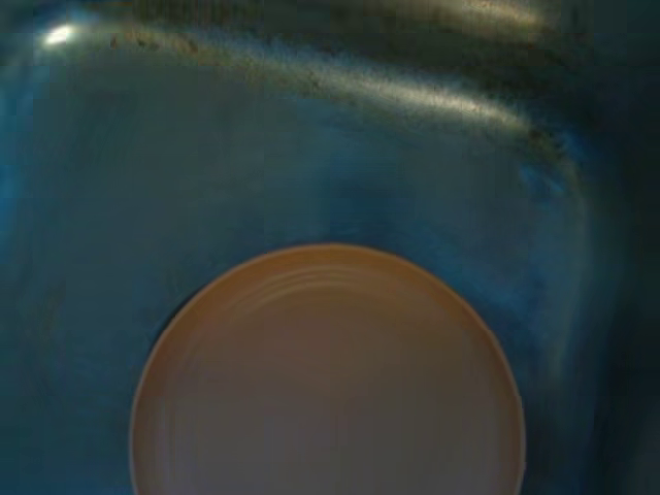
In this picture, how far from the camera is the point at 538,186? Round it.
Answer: approx. 23 cm
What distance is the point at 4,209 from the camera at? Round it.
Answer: approx. 23 cm
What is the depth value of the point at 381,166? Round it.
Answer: approx. 23 cm
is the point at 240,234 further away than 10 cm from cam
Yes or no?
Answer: yes
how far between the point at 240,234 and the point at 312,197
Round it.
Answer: approx. 3 cm
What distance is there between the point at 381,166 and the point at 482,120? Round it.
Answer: approx. 4 cm
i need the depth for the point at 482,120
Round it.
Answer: approx. 23 cm
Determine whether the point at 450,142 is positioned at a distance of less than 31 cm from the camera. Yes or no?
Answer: yes
